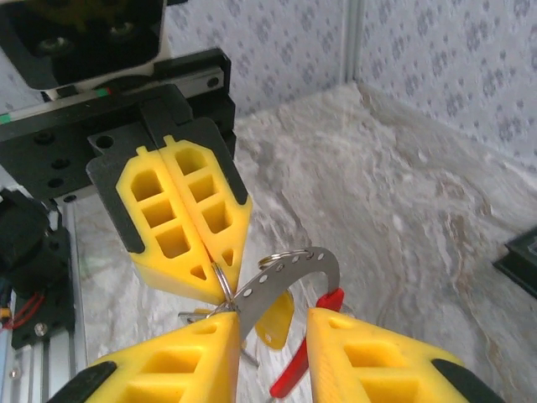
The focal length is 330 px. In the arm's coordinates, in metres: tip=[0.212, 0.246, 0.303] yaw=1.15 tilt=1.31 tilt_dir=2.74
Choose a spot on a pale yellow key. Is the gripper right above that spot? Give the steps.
Pale yellow key: pixel (273, 327)
Spot straight below the gripper: below the picture
Gap right in the picture ≈ -0.003 m
Gap up in the picture ≈ 0.029 m
Picture right, in the arm's axes = (cos(yaw), sin(yaw)) = (cos(1.15), sin(1.15)) = (0.408, 0.913)
Picture up, in the arm's axes = (-sin(yaw), cos(yaw)) = (-0.913, 0.408)
Move = gap right × picture right + gap up × picture up = -0.003 × (0.408, 0.913) + 0.029 × (-0.913, 0.408) = (-0.028, 0.009) m
New position = tip + move = (0.212, 0.246) + (-0.028, 0.009) = (0.184, 0.255) m
Length of the move = √((-0.028)² + 0.009²) = 0.029 m
Lined up (within 0.02 m)? 0.029 ≥ 0.02, so no
